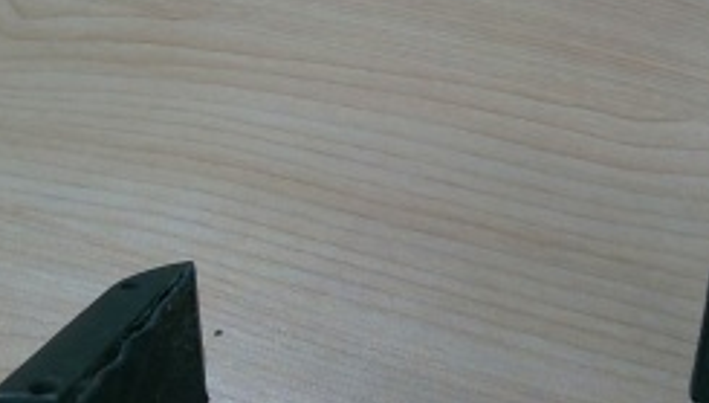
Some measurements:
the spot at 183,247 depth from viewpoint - 160 mm
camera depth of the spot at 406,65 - 194 mm
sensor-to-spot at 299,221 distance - 161 mm
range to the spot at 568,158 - 163 mm
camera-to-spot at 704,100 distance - 171 mm
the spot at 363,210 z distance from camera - 161 mm
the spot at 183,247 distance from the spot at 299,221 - 30 mm
